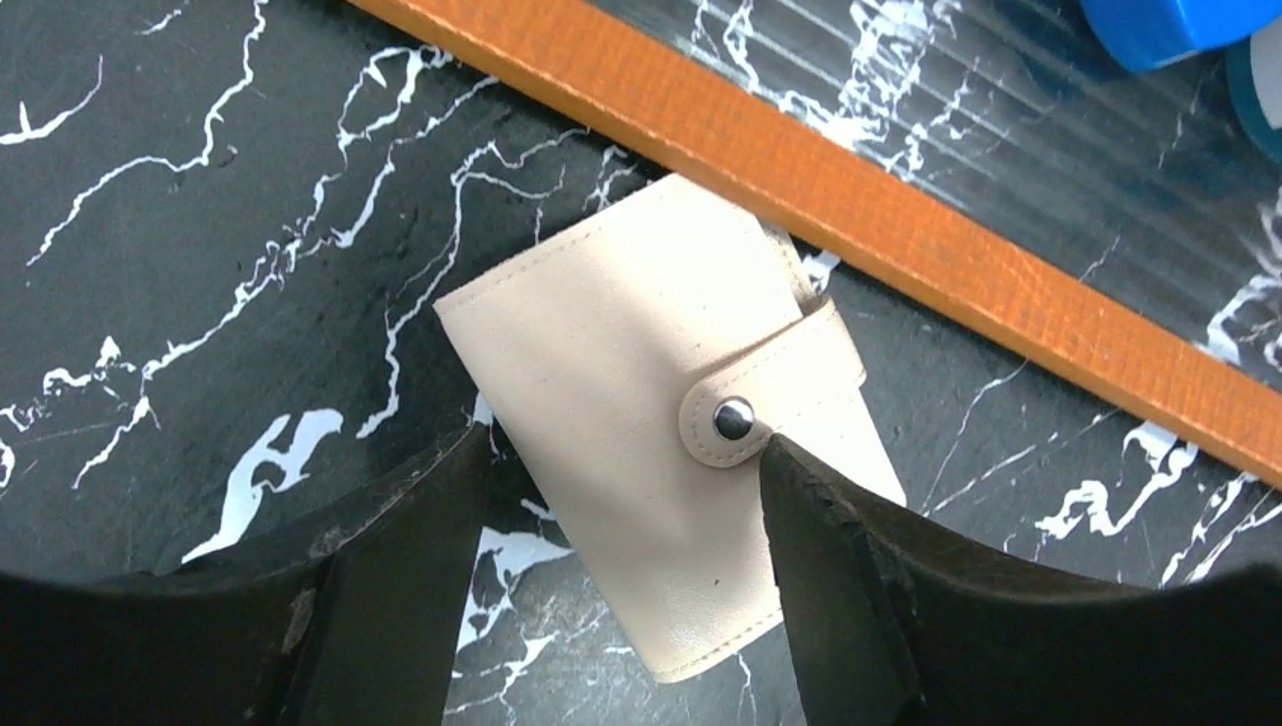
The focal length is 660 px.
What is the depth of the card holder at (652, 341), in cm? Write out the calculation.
True span ≈ 7.4 cm
Opposite edges: (548, 499), (843, 323)
Span in the image = √((843 - 548)² + (499 - 323)²) = 344 px
Depth = focal length × true span / span in the image = 660 × 7.4 / 344 = 14.2 cm
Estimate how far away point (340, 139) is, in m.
0.14
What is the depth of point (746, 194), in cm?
13.6
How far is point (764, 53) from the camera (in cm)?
15.3
